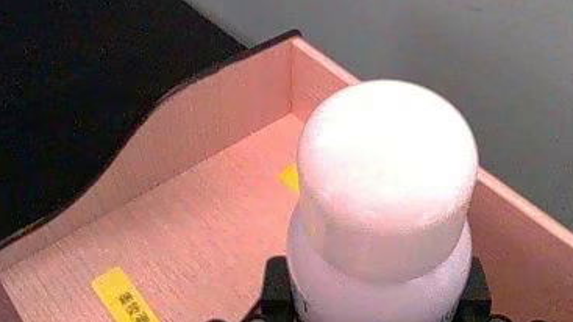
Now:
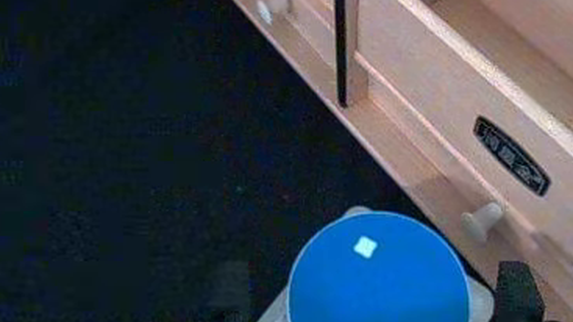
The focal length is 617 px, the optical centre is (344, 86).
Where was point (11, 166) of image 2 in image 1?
out of view
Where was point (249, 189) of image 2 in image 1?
out of view
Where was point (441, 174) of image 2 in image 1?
out of view
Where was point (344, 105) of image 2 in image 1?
out of view
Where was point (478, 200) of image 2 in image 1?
out of view
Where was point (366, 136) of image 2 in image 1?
out of view
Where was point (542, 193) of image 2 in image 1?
out of view
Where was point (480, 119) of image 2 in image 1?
out of view
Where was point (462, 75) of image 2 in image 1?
out of view
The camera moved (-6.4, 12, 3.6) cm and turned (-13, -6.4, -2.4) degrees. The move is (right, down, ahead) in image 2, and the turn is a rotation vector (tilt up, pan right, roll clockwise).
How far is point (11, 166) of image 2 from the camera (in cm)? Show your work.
In image 1: out of view, so can't triangulate
Depth by eye: about 26.5 cm
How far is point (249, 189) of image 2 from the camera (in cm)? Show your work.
In image 1: out of view, so can't triangulate
Depth by eye: about 25.8 cm
